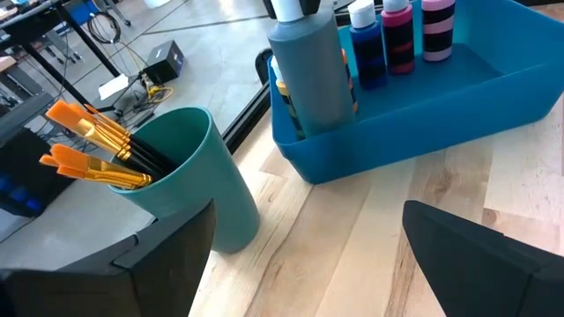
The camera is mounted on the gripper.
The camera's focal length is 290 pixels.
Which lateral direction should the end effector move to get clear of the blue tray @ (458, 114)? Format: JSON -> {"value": "left"}
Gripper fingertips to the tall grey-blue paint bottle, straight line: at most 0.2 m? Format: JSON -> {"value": true}
